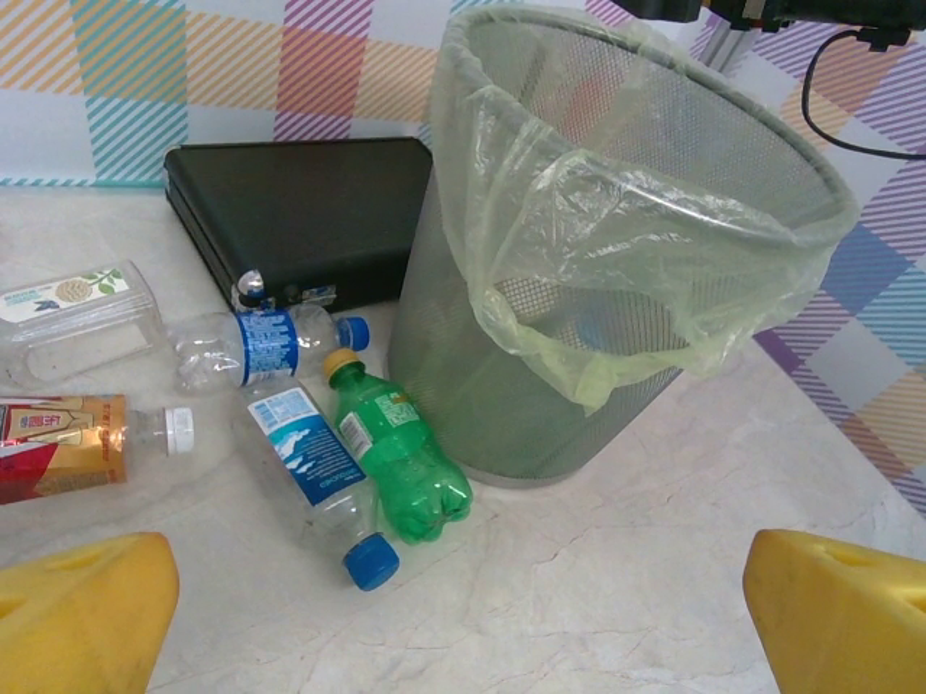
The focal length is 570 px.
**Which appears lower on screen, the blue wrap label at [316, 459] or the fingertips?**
the fingertips

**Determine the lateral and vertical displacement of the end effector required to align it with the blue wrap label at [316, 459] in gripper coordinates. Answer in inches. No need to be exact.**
4in left, 6in down

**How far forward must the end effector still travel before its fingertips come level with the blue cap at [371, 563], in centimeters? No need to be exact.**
19cm

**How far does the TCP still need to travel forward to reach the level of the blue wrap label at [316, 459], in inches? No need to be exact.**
9in

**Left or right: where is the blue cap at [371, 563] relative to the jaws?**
left

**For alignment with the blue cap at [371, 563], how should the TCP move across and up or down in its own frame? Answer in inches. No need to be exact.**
2in left, 8in down

